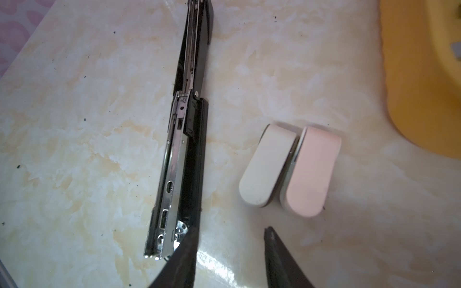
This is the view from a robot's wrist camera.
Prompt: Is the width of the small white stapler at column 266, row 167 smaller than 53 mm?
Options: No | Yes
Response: Yes

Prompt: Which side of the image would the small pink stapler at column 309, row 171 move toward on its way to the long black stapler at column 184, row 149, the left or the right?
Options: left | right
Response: left

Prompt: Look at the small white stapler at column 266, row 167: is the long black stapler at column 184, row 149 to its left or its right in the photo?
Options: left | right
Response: left

